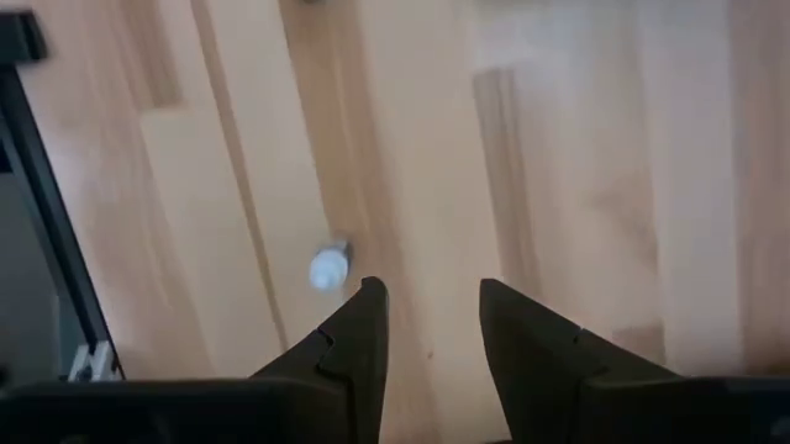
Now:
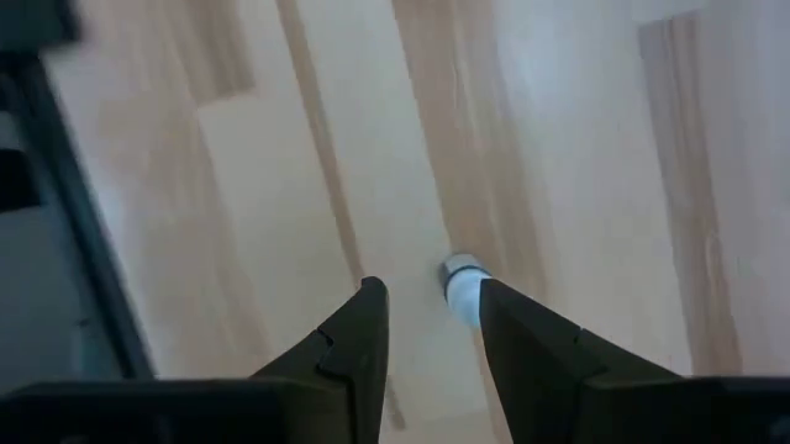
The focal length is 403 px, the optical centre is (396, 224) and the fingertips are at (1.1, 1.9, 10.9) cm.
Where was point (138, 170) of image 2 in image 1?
[92, 159]
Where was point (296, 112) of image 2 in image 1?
[214, 123]
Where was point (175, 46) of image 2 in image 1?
[121, 65]
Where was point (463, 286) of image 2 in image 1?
[324, 260]
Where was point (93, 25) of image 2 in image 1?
[55, 45]
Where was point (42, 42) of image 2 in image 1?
[17, 58]
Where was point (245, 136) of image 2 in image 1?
[175, 139]
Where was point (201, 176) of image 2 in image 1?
[141, 168]
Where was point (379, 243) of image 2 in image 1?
[277, 229]
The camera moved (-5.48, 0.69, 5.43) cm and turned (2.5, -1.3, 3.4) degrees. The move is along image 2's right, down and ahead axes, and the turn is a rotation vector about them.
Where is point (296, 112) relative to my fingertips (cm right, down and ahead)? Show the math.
Match in image 1: (214, 123)
Lens distortion: small
With the camera's turn undone = (214, 123) rotated by (-2.5, 1.3, -3.4) degrees = (221, 153)
Parallax in x = 221 - 296 = -75 px
Pixels from centre = 221 - 396 = -175 px
Depth = (focal length × move right - pixels from centre × move ahead) / parallax = (403 × (-5.48) - (-175) × 5.43) / (-75) = (-2208.44 - (-950.25)) / (-75) = -1258.19 / (-75) = 16.8 cm
Right of the camera = (x - centre x) × depth / focal length = (296 - 396) × 16.8 / 403 = -4.2 cm
Down from the camera = (y - centre y) × depth / focal length = (112 - 224) × 16.8 / 403 = -4.7 cm
From the fingertips = (right, down, depth) - fingertips = (-4.2, -4.7, 16.8) - (1.1, 1.9, 10.9) = (-5.3, -6.6, 5.9) cm
Is that point where the fingertips would close? no
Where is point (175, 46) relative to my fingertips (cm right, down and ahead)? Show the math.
Match in image 1: (121, 65)
Lens distortion: small
With the camera's turn undone = (121, 65) rotated by (-2.5, 1.3, -3.4) degrees = (130, 103)
Parallax in y = 103 - 46 = 57 px
Pixels from centre = 103 - 224 = -121 px
Depth = (focal length × move down - pixels from centre × move ahead) / parallax = (403 × 0.69 - (-121) × 5.43) / 57 = (278.07 - (-657.03)) / 57 = 935.1 / 57 = 16.4 cm
Right of the camera ≈ -9.1 cm
Down from the camera ≈ -7.4 cm
From the fingertips = (right, down, depth) - fingertips = (-9.1, -7.4, 16.4) - (1.1, 1.9, 10.9) = (-10.2, -9.3, 5.5) cm
Is that point where the fingertips would close? no
